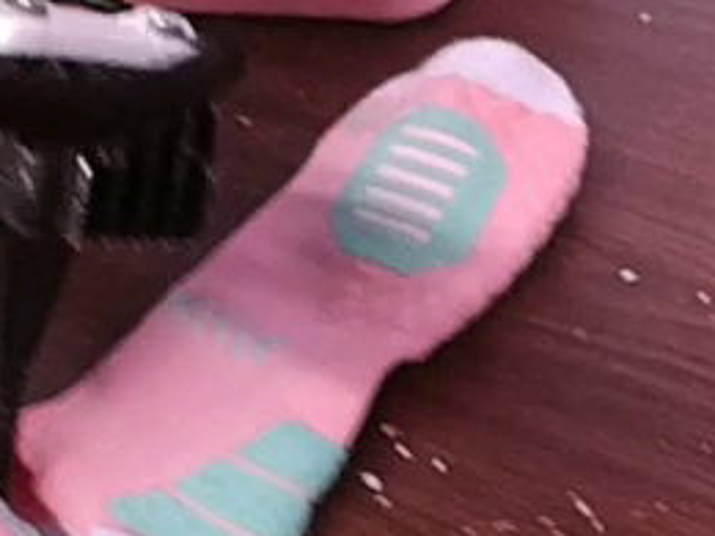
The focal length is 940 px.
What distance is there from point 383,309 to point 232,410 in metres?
0.046

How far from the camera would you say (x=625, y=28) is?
344 millimetres

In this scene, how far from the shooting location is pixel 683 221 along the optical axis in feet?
0.844

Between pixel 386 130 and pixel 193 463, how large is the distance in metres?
0.109

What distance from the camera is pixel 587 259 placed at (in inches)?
9.90

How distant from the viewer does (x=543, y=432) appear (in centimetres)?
21.2

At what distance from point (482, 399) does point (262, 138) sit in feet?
0.477

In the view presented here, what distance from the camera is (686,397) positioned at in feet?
0.692

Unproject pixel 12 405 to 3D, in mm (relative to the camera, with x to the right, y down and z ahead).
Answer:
(-80, 29, 205)

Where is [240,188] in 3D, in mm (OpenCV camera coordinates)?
(-39, -26, 309)

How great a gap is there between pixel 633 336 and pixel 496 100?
0.080 metres

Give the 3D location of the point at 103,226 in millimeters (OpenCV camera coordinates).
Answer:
(-37, -6, 132)

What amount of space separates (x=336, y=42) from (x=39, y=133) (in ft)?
0.864

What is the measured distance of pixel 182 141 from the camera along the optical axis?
136 millimetres

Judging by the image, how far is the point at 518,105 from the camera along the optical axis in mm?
262

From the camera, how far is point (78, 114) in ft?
0.401

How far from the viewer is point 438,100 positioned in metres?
0.263
